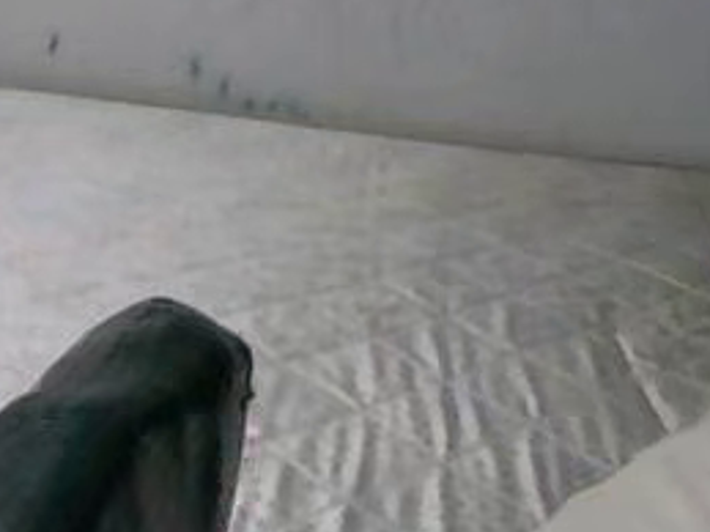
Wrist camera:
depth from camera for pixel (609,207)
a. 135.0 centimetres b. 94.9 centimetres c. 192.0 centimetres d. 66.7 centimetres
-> a.
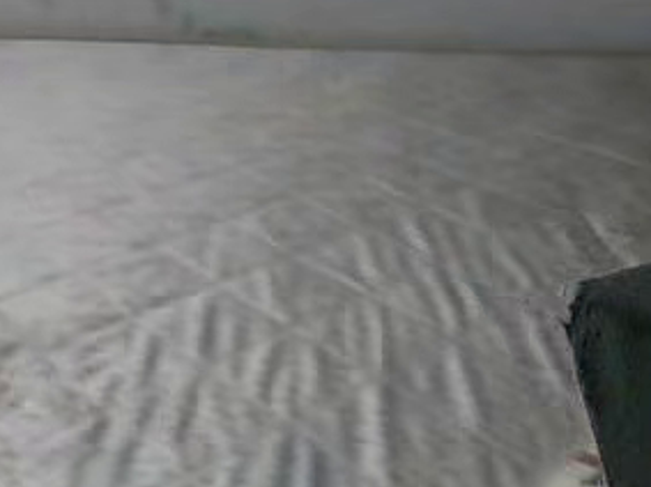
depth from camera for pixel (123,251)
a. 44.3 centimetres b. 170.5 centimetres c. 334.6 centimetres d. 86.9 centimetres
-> d.
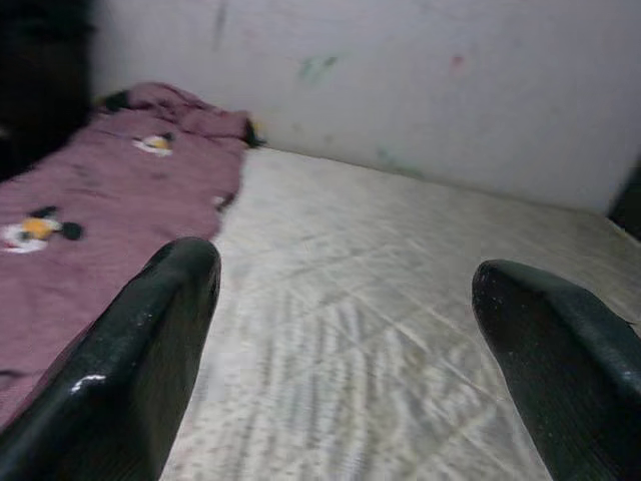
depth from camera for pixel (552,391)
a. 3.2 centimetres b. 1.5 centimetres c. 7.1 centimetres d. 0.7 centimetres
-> c.
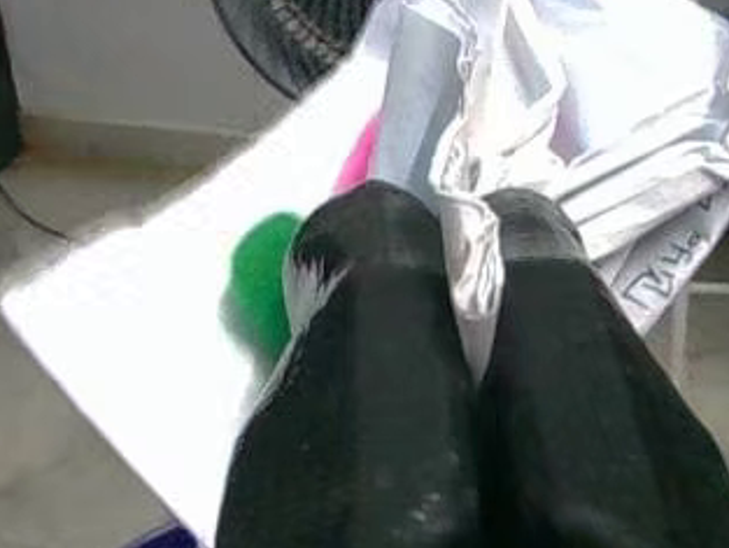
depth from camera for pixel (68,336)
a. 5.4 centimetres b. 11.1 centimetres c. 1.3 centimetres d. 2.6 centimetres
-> b.
